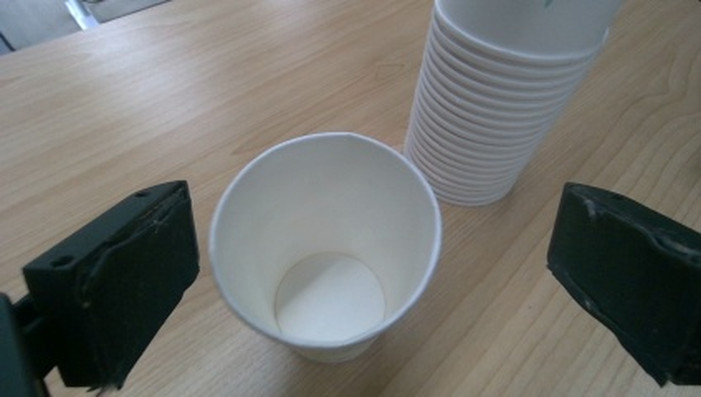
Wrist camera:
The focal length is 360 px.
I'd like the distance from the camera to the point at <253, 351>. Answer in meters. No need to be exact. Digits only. 0.16
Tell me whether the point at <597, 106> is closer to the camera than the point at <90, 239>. no
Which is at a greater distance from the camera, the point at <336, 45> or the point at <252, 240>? point at <336, 45>
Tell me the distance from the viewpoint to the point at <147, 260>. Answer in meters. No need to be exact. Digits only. 0.07
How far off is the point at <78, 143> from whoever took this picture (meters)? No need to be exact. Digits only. 0.23
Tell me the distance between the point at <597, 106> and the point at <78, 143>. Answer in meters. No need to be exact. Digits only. 0.37
